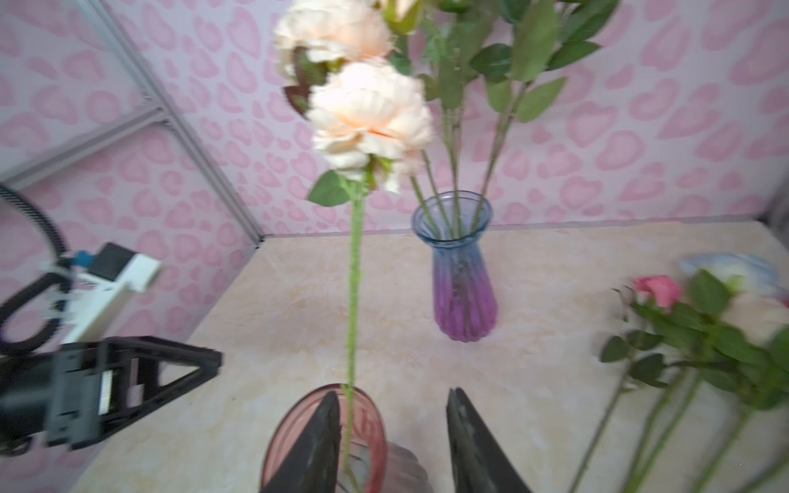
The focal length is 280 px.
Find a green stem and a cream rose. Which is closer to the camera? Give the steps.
Green stem: at (711, 469), depth ≈ 28.7 cm
Cream rose: at (338, 28), depth ≈ 15.2 cm
Comparison: 15.2 < 28.7
Closer to the camera: cream rose
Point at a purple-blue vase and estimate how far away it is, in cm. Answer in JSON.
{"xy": [464, 300], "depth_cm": 39.9}
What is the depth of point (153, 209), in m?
0.67
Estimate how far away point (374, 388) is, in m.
0.45
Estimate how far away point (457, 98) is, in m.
0.33
